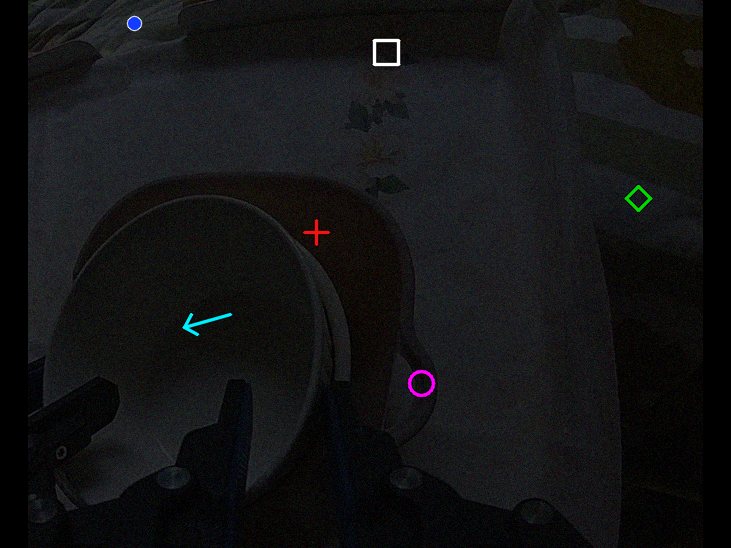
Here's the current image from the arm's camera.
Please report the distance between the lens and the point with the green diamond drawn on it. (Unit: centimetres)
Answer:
40.6 cm
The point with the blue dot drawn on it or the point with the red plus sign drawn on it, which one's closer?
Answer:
the point with the red plus sign drawn on it
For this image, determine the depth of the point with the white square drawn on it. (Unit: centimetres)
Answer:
26.4 cm
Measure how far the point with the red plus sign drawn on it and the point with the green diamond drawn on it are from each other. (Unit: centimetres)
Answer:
41.4 cm
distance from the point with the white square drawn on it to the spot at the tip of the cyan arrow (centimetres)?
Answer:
22.3 cm
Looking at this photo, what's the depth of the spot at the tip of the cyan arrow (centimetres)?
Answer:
13.9 cm
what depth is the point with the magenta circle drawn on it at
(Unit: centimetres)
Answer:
13.3 cm
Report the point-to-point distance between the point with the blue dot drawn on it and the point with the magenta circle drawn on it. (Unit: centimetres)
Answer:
86.7 cm
